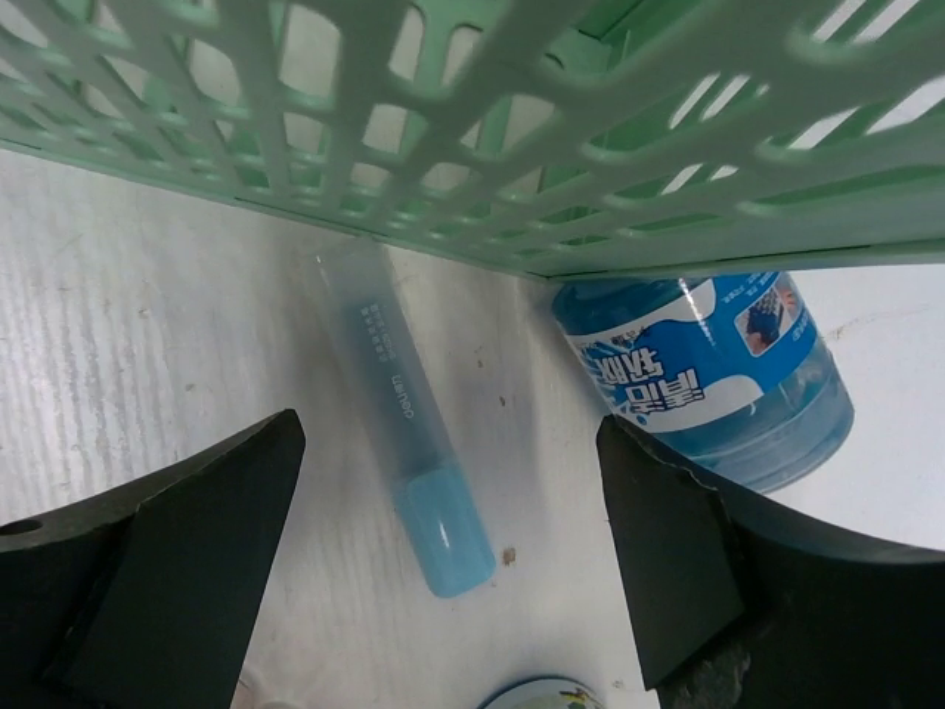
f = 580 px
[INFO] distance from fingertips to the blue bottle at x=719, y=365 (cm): 7.1
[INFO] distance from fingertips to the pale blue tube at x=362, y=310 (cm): 4.7
